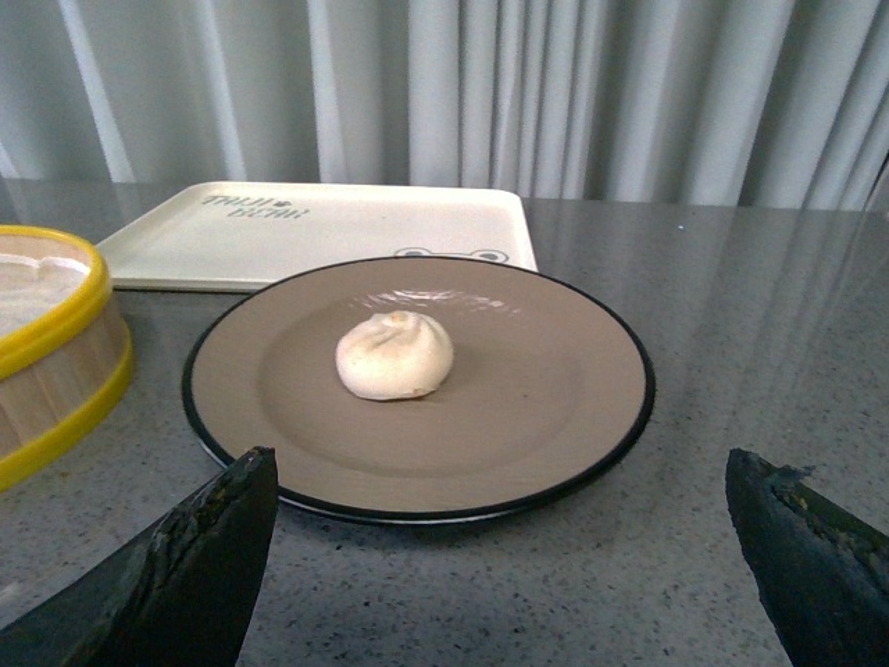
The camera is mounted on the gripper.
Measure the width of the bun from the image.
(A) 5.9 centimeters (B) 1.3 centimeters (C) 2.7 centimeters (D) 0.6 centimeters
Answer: A
